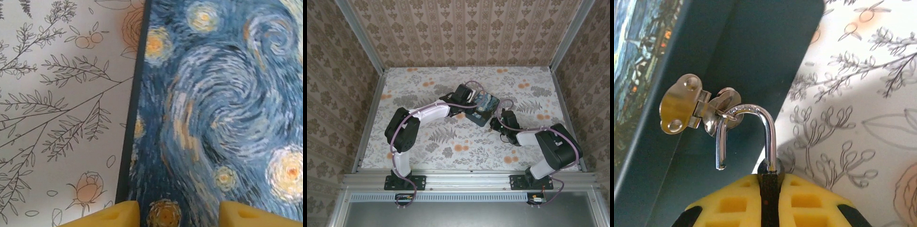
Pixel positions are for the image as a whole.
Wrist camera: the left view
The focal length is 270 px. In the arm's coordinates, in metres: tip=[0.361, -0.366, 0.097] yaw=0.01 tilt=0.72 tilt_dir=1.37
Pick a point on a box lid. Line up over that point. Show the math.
Box lid: pixel (240, 103)
Going straight down, the gripper lands at: (178, 212)
Offset right in the image: about 0.026 m
Offset up in the image: about 0.043 m
Image right, in the arm's axes = (cos(yaw), sin(yaw)) = (cos(0.01), sin(0.01)) = (1.000, 0.010)
Image up, in the arm's axes = (-sin(yaw), cos(yaw)) = (-0.010, 1.000)
Move = offset right * image right + offset up * image up = 0.026 * (1.000, 0.010) + 0.043 * (-0.010, 1.000) = (0.026, 0.043) m
New position = tip + move = (0.361, -0.366) + (0.026, 0.043) = (0.387, -0.323) m
Distance to move = sqrt(0.026^2 + 0.043^2) = 0.050 m
Lined up before the move (within 0.02 m)? 0.050 >= 0.02, so no
